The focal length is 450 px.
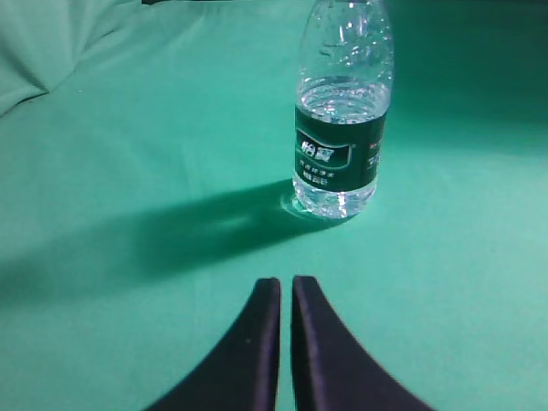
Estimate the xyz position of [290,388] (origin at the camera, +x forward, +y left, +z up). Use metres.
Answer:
(0.236, -0.009, -0.094)

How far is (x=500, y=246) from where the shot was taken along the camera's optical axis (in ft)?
1.001

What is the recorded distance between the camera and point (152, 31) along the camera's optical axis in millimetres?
617

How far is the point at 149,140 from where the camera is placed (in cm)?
41.5

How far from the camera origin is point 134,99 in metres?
0.474

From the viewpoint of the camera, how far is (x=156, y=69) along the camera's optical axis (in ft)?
1.734

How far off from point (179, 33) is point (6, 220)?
37.6cm

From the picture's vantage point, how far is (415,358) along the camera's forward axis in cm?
24.4

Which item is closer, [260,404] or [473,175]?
[260,404]

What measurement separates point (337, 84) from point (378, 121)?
0.117ft

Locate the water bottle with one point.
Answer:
(342, 107)

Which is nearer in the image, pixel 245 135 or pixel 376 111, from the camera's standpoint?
pixel 376 111

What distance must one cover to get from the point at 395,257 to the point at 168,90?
31.4 centimetres

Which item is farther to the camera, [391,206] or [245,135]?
[245,135]

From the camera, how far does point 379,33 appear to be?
0.250 meters

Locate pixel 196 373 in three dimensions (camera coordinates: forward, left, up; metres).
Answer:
(0.076, 0.013, -0.028)

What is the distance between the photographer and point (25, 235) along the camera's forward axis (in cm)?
32.5

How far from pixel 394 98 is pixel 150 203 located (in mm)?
273
